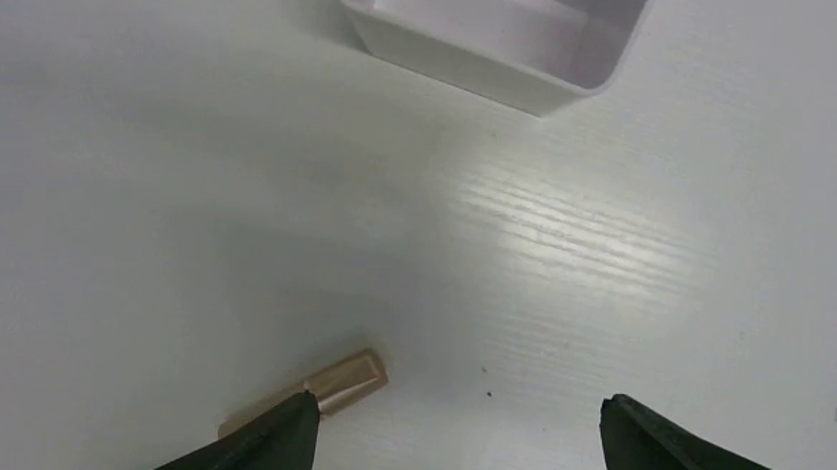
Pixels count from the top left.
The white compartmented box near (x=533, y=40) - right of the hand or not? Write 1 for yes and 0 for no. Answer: 1
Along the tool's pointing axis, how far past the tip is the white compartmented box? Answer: 0.17 m
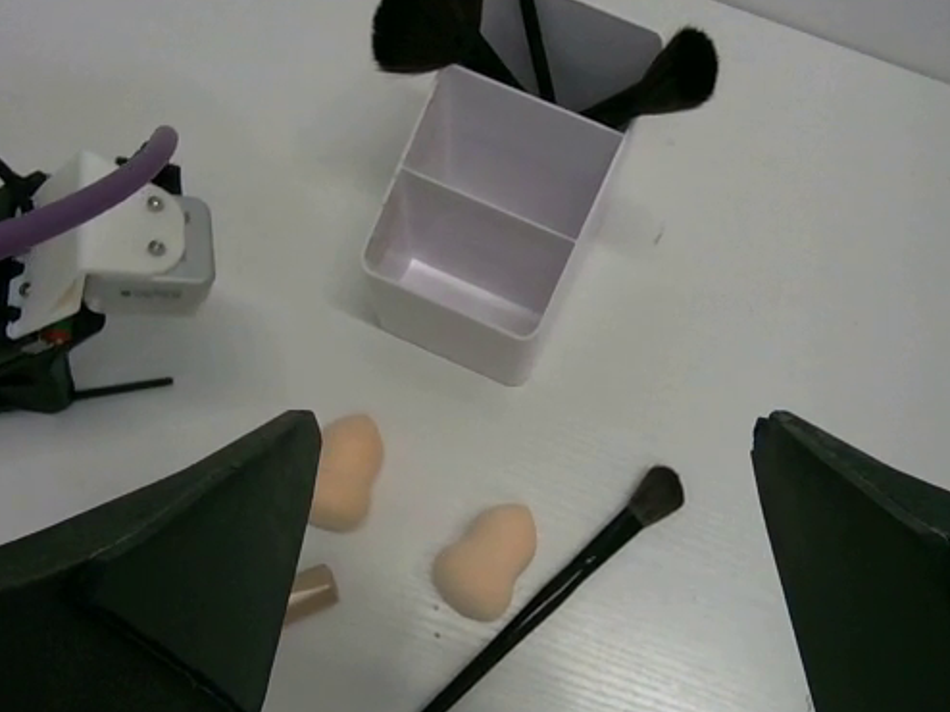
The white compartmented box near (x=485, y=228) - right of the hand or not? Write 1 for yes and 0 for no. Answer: 0
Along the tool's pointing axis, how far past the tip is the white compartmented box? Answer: 0.20 m
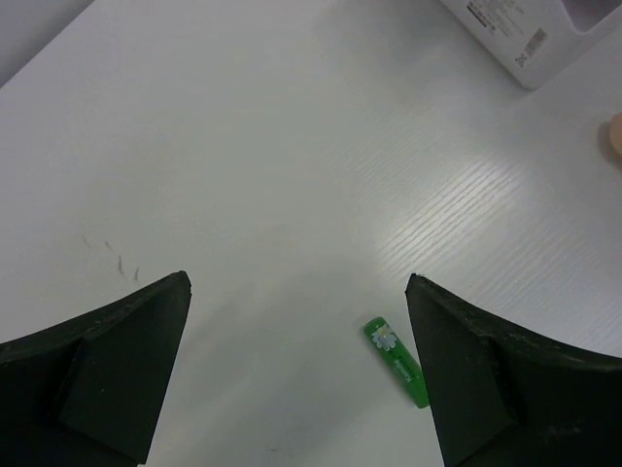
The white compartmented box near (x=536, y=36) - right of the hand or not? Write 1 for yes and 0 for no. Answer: 1
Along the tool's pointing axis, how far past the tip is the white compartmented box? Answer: 0.17 m
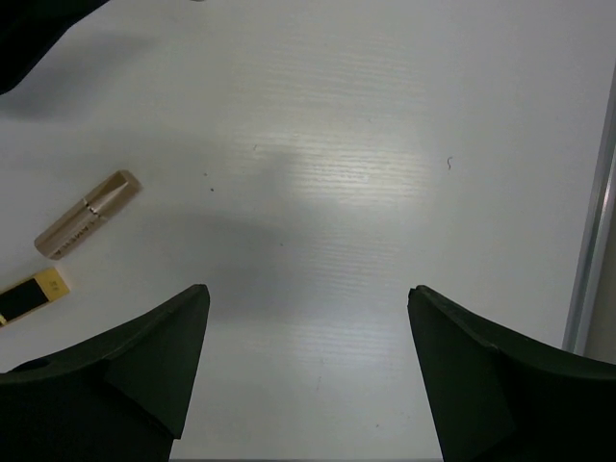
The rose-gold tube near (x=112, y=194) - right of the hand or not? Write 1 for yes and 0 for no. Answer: 0
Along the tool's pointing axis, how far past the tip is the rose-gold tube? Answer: 0.11 m
